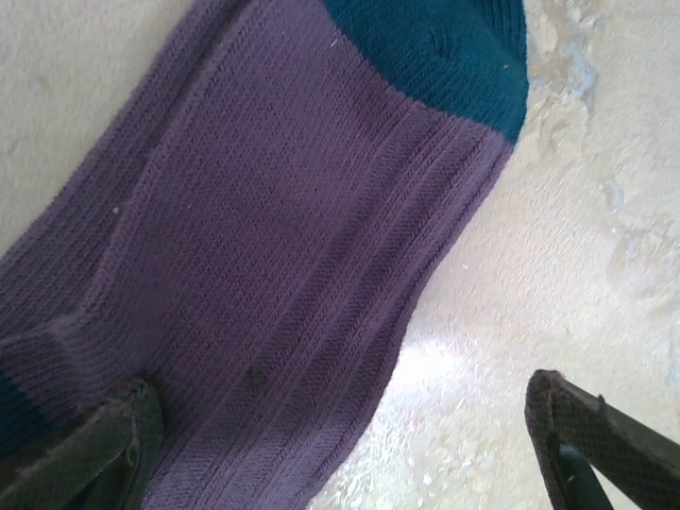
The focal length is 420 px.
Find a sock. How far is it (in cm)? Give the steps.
Location: (241, 247)
Edge pixels: (99, 143), (412, 308)
Size in the image = sqrt((412 - 99)**2 + (308 - 143)**2) = 354 px
True size ~ 8.2 cm
Depth = focal length * true size / size in the image = 420 * 8.2 / 354 = 9.7 cm
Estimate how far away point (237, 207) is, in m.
0.090
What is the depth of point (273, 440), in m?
0.099
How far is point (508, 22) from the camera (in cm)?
10.7
